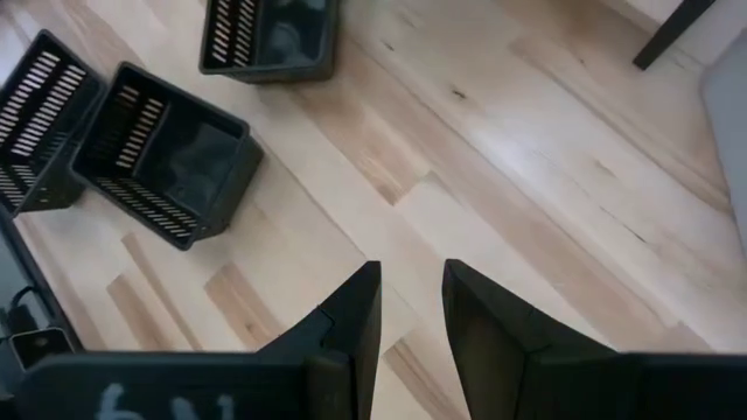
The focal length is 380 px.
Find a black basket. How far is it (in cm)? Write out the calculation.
Position in the image: (169, 155)
Endpoints: (93, 124), (239, 199)
Size in the image = √((239 − 93)² + (199 − 124)²) = 164 px
Real size ≈ 14.9 cm
Distance = focal length × real size ÷ size in the image = 380 × 14.9 ÷ 164 = 34.5 cm
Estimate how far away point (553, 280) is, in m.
0.273
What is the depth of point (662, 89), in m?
0.269
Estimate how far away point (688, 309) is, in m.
0.249
